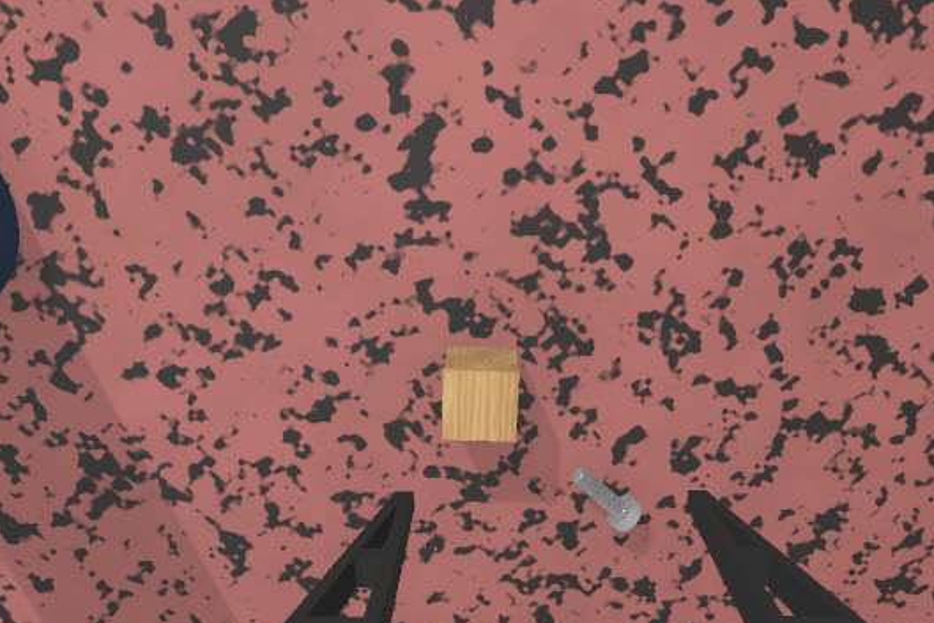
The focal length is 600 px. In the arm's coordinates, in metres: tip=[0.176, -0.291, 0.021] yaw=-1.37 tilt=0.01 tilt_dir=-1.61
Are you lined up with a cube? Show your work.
Cube: at (480, 393)
Going straight down, the gripper lands at: (527, 365)
Offset right in the picture ≈ -0.019 m
Offset up in the picture ≈ 0.000 m
Picture right, in the arm's axes = (cos(yaw), sin(yaw)) = (cos(-1.37), sin(-1.37)) = (0.199, -0.980)
Picture up, in the arm's axes = (-sin(yaw), cos(yaw)) = (0.980, 0.199)
Move = offset right × picture right + offset up × picture up = -0.019 × (0.199, -0.980) + 0.000 × (0.980, 0.199) = (-0.004, 0.019) m
Target = tip + move = (0.176, -0.291) + (-0.004, 0.019) = (0.172, -0.272) m
Distance to move = √((-0.004)² + 0.019²) = 0.019 m
Lined up (within 0.02 m)? 0.019 < 0.02, so yes
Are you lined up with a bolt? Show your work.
Bolt: at (614, 505)
Going straight down, the gripper lands at: (527, 365)
Offset right in the picture ≈ 0.038 m
Offset up in the picture ≈ -0.060 m
Picture right, in the arm's axes = (cos(yaw), sin(yaw)) = (cos(-1.37), sin(-1.37)) = (0.199, -0.980)
Picture up, in the arm's axes = (-sin(yaw), cos(yaw)) = (0.980, 0.199)
Move = offset right × picture right + offset up × picture up = 0.038 × (0.199, -0.980) + (-0.060) × (0.980, 0.199) = (-0.051, -0.049) m
Target = tip + move = (0.176, -0.291) + (-0.051, -0.049) = (0.125, -0.340) m
Distance to move = √((-0.051)² + (-0.049)²) = 0.071 m
Lined up (within 0.02 m)? 0.071 ≥ 0.02, so no
